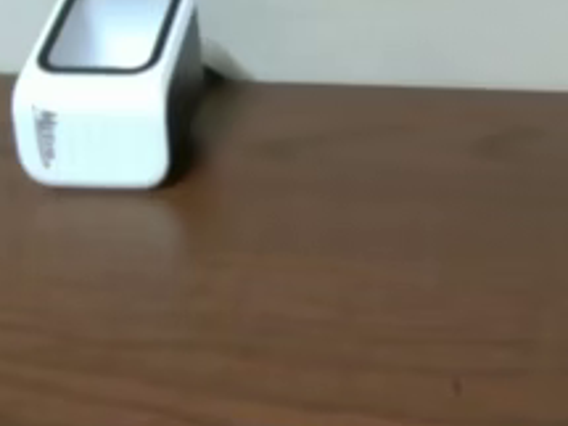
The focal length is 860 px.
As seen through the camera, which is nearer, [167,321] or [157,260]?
[167,321]

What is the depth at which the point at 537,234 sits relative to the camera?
43.2cm

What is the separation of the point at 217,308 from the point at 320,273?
0.05 meters

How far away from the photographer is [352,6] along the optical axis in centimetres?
57.9

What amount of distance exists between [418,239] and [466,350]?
89mm

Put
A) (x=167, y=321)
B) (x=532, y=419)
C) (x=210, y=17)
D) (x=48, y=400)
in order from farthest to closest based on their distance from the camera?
(x=210, y=17) → (x=167, y=321) → (x=48, y=400) → (x=532, y=419)

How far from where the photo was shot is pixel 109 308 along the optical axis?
16.17 inches

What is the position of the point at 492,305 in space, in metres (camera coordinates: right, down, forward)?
(0.097, 0.043, 0.386)

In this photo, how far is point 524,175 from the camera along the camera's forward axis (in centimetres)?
48.5

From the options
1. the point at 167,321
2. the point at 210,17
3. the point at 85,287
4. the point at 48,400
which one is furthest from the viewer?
the point at 210,17

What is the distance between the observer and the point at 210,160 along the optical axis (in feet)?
1.74

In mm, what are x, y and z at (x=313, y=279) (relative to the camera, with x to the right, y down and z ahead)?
(15, 32, 415)

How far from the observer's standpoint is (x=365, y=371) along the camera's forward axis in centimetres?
35.6

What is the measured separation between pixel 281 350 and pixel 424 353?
0.06m

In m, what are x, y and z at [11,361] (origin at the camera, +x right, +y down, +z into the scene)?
(-0.114, 0.063, 0.383)

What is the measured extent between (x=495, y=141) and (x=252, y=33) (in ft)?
0.63

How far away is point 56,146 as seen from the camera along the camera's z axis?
0.49 meters

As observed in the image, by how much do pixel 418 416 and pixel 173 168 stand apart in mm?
247

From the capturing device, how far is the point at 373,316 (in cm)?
38.7

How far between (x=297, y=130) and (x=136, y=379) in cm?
23.5

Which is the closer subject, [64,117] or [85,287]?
[85,287]

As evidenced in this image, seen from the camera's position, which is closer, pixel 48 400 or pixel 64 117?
pixel 48 400

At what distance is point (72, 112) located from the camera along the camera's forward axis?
477 millimetres
